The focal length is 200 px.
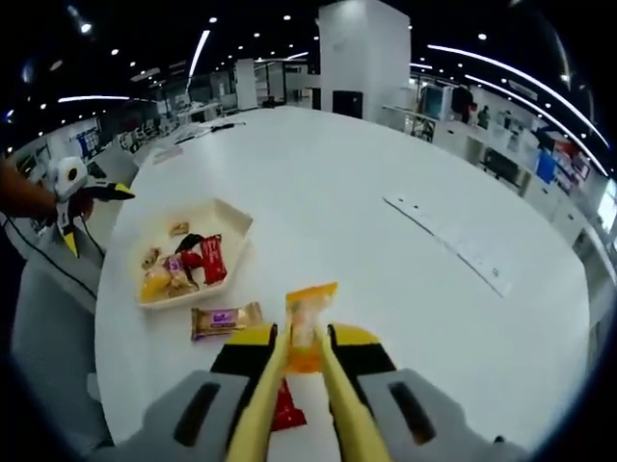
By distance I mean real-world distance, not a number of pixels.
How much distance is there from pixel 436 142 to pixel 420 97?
624mm

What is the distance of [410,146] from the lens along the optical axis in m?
0.659

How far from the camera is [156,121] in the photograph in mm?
4201

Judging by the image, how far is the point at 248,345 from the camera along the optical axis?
0.267ft

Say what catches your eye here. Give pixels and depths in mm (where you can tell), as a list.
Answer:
- red packet (284,409): 128 mm
- tray (240,219): 302 mm
- orange packet (307,314)
- gold-brown bar (227,320): 187 mm

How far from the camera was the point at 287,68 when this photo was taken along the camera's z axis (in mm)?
4498

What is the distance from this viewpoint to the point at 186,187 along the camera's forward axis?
455 millimetres

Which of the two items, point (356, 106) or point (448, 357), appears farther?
point (356, 106)

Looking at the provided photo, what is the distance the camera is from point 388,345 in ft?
0.586

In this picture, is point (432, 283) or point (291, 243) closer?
point (432, 283)

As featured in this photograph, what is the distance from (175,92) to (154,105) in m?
0.773

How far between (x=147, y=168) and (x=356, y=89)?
2.719 meters

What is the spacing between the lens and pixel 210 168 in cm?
52.9

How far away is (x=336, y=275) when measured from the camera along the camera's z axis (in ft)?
0.821

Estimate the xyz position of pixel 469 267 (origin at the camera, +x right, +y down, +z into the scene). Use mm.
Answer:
(260, 48, 241)

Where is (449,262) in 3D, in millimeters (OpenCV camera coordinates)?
(223, 40, 253)

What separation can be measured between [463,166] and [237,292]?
2.694ft

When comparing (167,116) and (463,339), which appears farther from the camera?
(167,116)
